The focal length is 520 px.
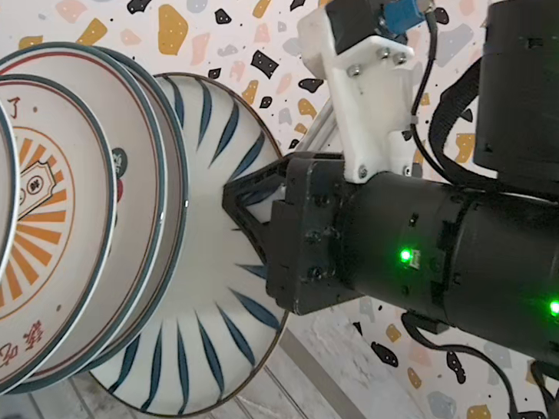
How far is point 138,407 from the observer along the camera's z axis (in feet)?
1.08

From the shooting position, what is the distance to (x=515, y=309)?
0.623 ft

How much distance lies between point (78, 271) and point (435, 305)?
0.612ft

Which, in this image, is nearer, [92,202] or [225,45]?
[92,202]

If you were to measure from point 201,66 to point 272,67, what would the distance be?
4.61 inches

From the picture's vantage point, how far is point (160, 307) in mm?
336

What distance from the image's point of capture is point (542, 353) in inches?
7.49

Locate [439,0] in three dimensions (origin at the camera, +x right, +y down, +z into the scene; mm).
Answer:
(252, -308, 777)

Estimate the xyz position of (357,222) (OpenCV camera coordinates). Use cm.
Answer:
(3.6, 0.5, 23.7)

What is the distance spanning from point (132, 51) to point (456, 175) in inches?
18.68

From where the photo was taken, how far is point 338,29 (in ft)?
0.81

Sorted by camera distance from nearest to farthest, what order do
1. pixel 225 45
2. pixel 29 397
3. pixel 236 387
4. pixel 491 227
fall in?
pixel 491 227, pixel 236 387, pixel 29 397, pixel 225 45

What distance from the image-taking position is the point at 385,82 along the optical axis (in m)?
0.25

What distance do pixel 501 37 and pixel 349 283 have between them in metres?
0.12

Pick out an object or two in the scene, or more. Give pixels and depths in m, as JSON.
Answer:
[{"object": "blue-striped round white plate", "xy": [197, 318], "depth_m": 0.328}]

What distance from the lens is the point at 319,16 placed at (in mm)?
254

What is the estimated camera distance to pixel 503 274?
0.19 m

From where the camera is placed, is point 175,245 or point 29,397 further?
point 29,397
